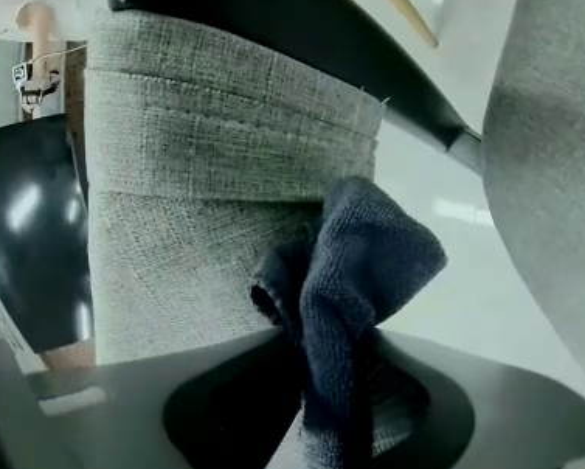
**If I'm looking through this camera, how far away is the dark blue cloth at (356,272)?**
9.2 centimeters.

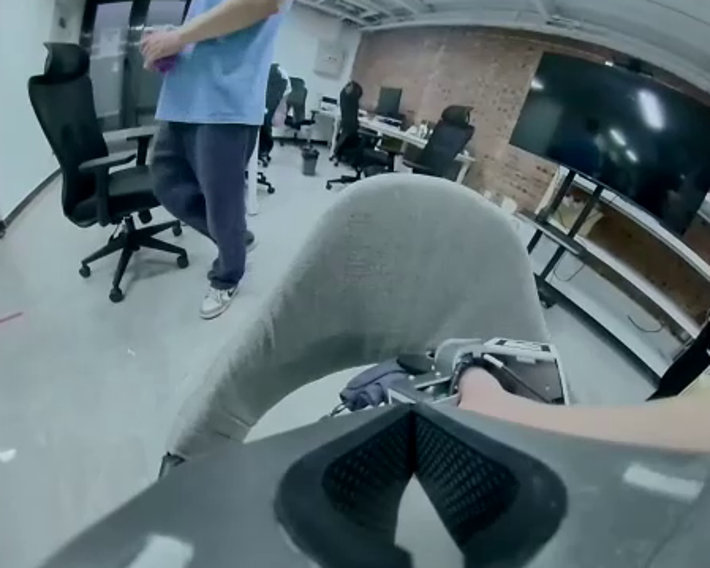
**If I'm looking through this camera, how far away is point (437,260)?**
27.0 centimeters.

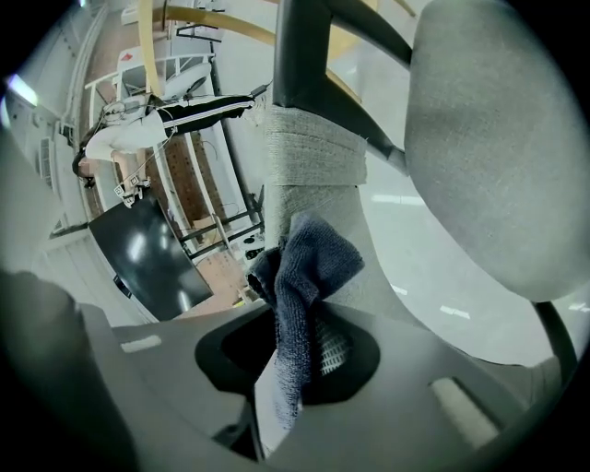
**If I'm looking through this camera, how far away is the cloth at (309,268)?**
9.4 centimeters.

